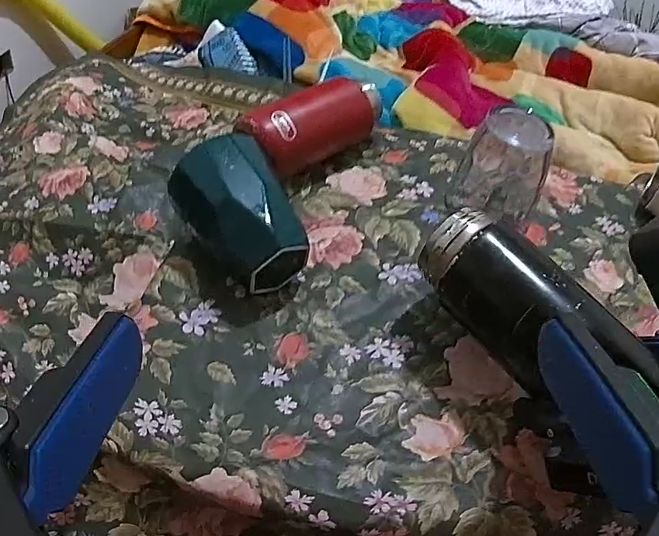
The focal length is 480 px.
[request] Work out how far pixel (358, 276) is from pixel (220, 245).
A) 20cm
B) 10cm
C) 14cm
D) 29cm
[reply] B
[request] Along the viewing direction, how far away is pixel (220, 245)?
A) 57cm
B) 28cm
[reply] B
[request] How far is pixel (41, 402) located from pixel (231, 341)?
A) 21cm
B) 10cm
[reply] A
[request] Tell me how far into the scene pixel (231, 341) sits, measured from the camera.
A) 29cm
B) 52cm
[reply] A
[request] Guess how far pixel (41, 402) is from the lens.
A) 8cm
B) 5cm
[reply] A
[request] Judging by depth only, is pixel (521, 216) nearer to the viewer than pixel (416, 141)?
A) No
B) Yes
[reply] B
[request] Who is nearer to the camera, pixel (358, 276) or pixel (565, 501)?
A) pixel (358, 276)
B) pixel (565, 501)
[reply] B
